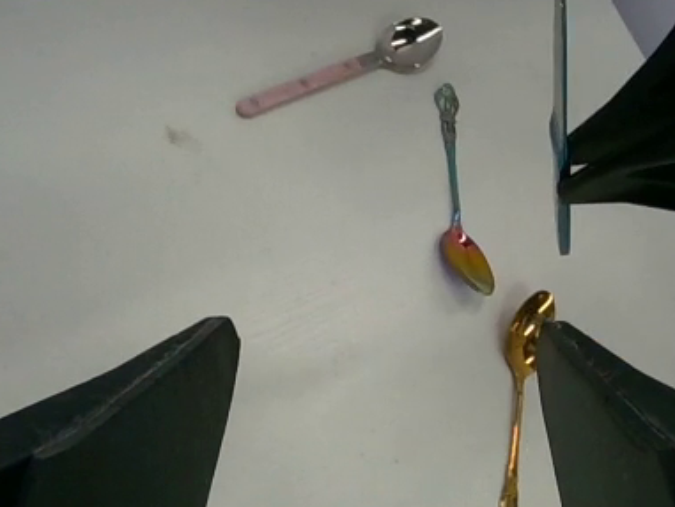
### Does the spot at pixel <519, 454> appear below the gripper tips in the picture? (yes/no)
yes

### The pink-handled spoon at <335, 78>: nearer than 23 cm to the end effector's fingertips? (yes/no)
no

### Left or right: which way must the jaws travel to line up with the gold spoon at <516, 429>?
right

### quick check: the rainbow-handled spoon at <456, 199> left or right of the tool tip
right

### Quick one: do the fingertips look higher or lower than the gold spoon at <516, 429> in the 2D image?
higher

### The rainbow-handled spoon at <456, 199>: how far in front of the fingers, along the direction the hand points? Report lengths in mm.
305 mm

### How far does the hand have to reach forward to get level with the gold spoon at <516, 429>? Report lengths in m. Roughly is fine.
0.14 m

